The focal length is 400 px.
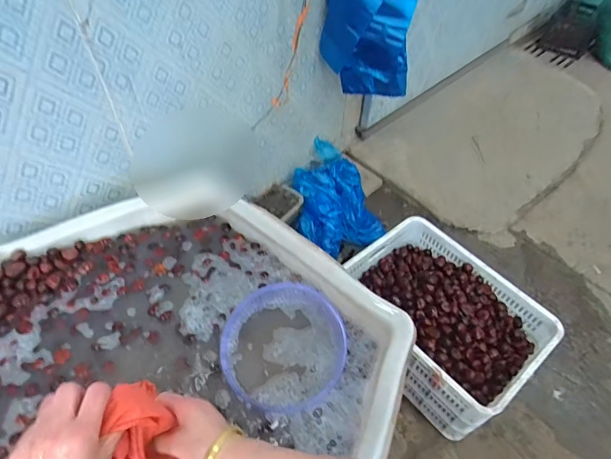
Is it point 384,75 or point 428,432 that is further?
point 384,75

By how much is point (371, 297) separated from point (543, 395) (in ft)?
3.306

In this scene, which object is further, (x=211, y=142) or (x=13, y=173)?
(x=211, y=142)

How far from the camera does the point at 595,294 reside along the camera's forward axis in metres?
1.724

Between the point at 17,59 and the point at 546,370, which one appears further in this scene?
the point at 546,370

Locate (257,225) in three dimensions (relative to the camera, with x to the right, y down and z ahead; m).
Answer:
(-0.129, -0.011, 1.099)

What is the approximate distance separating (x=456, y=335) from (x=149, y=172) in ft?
3.776

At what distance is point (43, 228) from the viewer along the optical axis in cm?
121.8

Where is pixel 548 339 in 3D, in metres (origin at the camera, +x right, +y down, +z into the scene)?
(0.787, 0.356, 1.292)

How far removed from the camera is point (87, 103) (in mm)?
1103

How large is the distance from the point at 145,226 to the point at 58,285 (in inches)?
10.65

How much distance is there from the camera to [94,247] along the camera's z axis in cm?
115.7

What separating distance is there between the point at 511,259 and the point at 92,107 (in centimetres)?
173.0

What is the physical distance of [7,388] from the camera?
0.921 metres

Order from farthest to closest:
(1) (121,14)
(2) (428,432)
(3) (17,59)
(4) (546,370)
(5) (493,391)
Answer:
(4) (546,370) > (2) (428,432) > (5) (493,391) > (1) (121,14) > (3) (17,59)

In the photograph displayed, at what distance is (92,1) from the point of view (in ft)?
3.155

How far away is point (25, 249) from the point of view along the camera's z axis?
1.120 m

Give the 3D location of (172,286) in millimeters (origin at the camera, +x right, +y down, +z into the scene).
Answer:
(-354, 153, 1083)

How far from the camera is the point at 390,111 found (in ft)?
7.211

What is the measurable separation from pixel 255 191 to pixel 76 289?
910 mm

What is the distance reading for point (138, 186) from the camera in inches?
54.64

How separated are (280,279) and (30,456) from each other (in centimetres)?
76.8

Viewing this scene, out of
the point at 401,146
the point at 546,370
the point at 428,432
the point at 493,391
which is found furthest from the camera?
the point at 401,146
